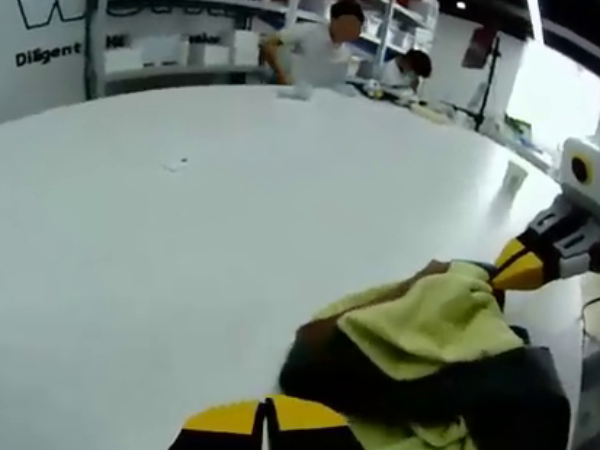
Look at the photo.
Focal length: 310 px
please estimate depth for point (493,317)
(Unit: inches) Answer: From the lens, point (493,317) is about 7.7 inches away.
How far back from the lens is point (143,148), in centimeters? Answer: Measured from the camera, point (143,148) is 43.9 centimeters away.
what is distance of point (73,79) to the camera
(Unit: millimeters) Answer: The z-distance from the camera to point (73,79) is 1718 millimeters.
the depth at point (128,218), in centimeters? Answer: The range from the camera to point (128,218) is 28.5 centimeters.
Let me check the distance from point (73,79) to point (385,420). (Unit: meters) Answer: The distance from point (73,79) to point (385,420) is 2.686 meters.
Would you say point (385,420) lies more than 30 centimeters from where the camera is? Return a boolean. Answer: False
